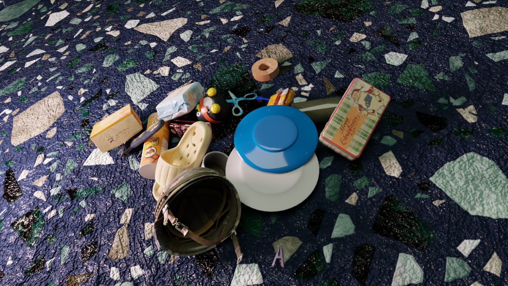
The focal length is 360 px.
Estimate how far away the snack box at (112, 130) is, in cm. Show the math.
Edges: (94, 143), (138, 114)
Physical size across the view ~ 17.1 cm
Size in the image = sqrt((138 - 94)**2 + (143 - 114)**2) = 53 px
Distance from the camera = focal length * physical size / size in the image = 360 * 17.1 / 53 = 116.2 cm
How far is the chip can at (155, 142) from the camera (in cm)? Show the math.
Edges: (157, 114), (144, 178)
Physical size across the view ~ 20.2 cm
Size in the image = sqrt((157 - 144)**2 + (178 - 114)**2) = 65 px
Distance from the camera = focal length * physical size / size in the image = 360 * 20.2 / 65 = 111.9 cm
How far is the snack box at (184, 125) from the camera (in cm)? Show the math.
Edges: (169, 128), (214, 130)
Physical size across the view ~ 14.4 cm
Size in the image = sqrt((214 - 169)**2 + (130 - 128)**2) = 45 px
Distance from the camera = focal length * physical size / size in the image = 360 * 14.4 / 45 = 115.2 cm
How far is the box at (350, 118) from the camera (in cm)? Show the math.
Edges: (374, 86), (336, 152)
Physical size across the view ~ 20.0 cm
Size in the image = sqrt((374 - 336)**2 + (152 - 86)**2) = 76 px
Distance from the camera = focal length * physical size / size in the image = 360 * 20.0 / 76 = 94.7 cm
